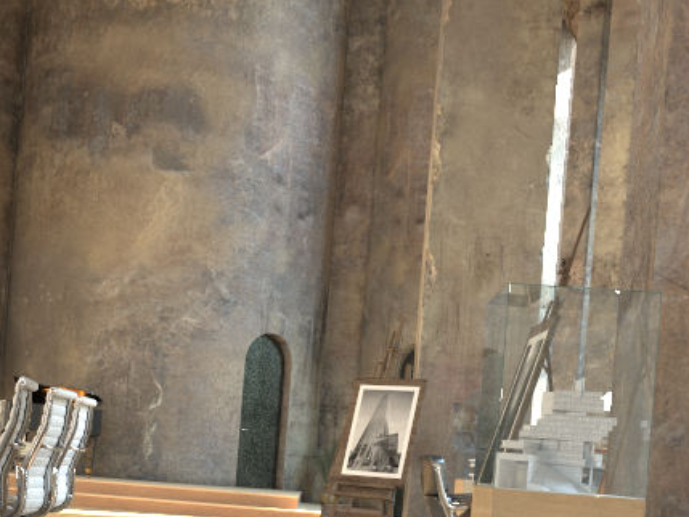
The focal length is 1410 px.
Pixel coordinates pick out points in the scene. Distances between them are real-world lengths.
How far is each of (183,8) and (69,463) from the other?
1410cm

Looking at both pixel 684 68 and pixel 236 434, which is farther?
pixel 236 434

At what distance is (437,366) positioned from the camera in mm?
13604

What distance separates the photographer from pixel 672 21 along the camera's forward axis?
6893 millimetres

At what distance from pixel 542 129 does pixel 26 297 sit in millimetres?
9857

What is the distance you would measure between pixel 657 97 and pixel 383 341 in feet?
47.6

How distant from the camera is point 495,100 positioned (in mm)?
13971

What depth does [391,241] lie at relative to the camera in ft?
70.8

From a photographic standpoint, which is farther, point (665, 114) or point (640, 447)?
point (640, 447)

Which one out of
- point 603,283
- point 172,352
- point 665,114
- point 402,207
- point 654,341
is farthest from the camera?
point 654,341

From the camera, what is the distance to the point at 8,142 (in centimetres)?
2206

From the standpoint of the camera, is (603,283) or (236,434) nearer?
(603,283)

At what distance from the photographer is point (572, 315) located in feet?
187

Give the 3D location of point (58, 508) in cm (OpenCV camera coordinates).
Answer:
(-155, 135, 749)

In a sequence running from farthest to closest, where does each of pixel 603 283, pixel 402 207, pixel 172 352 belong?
pixel 402 207 → pixel 172 352 → pixel 603 283

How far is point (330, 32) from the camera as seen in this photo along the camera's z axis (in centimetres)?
2204

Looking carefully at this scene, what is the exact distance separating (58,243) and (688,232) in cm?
1509

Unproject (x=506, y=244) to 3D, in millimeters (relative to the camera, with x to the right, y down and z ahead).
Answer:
(1518, -108, 13775)

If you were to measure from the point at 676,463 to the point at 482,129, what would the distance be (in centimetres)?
765

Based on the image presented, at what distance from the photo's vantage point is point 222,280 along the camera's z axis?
66.9ft

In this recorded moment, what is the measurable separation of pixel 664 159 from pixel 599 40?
335 inches

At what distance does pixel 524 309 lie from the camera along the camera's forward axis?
54150mm

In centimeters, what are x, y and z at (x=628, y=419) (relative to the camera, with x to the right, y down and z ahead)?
(1056, 608, 5392)
